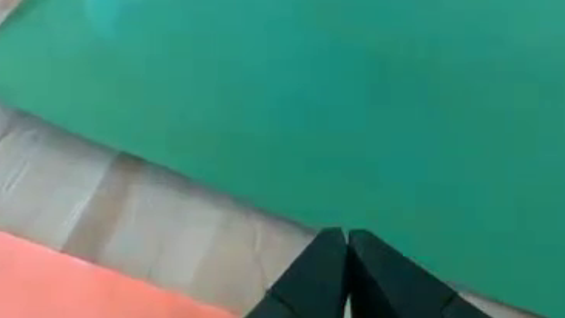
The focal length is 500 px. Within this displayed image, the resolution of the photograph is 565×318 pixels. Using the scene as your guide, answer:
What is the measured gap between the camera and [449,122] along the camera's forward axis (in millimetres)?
216

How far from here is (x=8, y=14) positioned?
209mm

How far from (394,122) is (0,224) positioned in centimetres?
15.3

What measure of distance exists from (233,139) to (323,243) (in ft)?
0.35

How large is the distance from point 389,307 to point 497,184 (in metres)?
0.15

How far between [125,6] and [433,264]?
0.546 feet

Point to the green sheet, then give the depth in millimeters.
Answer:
(385,70), 224 millimeters

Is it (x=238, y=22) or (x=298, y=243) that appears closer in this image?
(x=298, y=243)

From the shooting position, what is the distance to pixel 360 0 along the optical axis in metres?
0.24

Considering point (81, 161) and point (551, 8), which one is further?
point (551, 8)

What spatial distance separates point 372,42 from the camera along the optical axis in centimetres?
23.1

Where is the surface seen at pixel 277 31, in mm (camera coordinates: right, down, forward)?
(-2, -57, 225)

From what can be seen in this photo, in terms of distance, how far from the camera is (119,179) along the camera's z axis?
0.600ft

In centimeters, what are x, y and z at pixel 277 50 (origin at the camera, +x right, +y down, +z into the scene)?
(-0.2, -4.8, 22.0)

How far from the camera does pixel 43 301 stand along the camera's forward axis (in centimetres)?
16.0

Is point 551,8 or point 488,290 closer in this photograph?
point 488,290

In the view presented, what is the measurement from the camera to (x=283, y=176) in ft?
0.63

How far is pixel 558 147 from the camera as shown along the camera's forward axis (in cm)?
21.9
